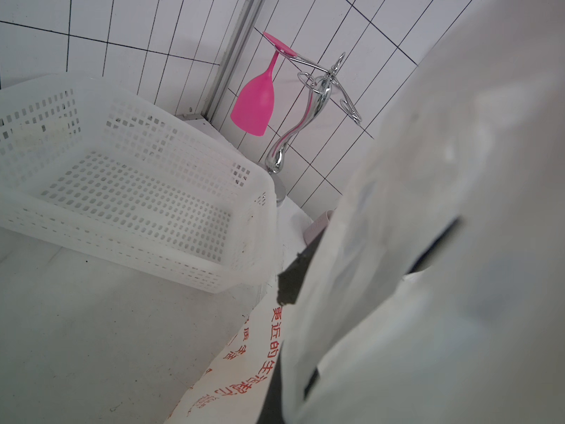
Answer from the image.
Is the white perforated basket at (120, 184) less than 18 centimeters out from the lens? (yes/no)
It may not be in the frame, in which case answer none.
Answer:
no
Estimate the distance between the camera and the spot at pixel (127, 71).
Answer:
Estimated at 46.0 centimeters.
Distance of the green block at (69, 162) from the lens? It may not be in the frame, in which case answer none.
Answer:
none
